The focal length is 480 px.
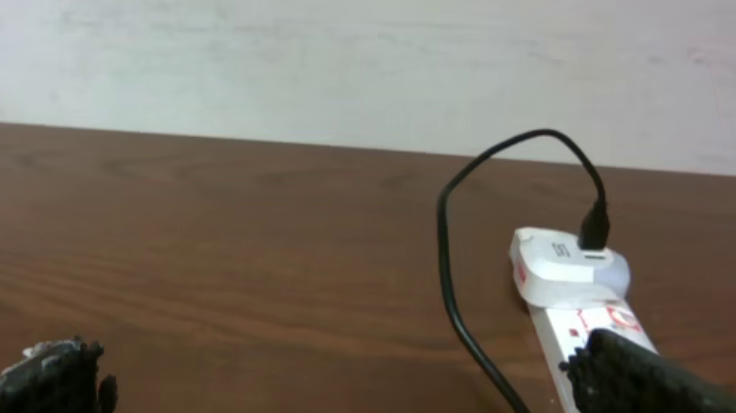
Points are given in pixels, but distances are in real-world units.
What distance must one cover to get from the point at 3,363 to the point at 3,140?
443 millimetres

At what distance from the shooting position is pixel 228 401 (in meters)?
0.287

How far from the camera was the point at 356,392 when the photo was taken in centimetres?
30.0

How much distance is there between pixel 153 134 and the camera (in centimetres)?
64.3

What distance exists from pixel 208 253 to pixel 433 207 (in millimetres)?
228

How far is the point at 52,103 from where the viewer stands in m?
0.629

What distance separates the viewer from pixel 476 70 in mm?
578

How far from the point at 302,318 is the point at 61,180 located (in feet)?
1.178

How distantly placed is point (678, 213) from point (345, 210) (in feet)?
1.121

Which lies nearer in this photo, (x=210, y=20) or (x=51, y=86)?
(x=210, y=20)

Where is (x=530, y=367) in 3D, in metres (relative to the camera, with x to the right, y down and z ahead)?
(0.106, 0.106, 0.326)

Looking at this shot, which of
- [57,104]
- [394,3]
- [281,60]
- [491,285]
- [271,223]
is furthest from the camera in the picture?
[57,104]

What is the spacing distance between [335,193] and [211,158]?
0.580 ft

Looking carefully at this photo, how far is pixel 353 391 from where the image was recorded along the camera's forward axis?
30.1 cm

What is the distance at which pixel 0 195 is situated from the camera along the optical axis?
0.482 meters

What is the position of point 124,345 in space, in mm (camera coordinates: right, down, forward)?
(-169, 96, 319)

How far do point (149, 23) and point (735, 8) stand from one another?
0.649 m

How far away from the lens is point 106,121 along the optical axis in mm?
637

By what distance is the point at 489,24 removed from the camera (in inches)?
21.71

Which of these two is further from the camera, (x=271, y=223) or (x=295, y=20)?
(x=295, y=20)

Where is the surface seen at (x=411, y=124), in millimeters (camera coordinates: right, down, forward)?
(53, -104, 615)

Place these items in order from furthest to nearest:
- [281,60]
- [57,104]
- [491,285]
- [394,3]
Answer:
[57,104] > [281,60] > [394,3] > [491,285]
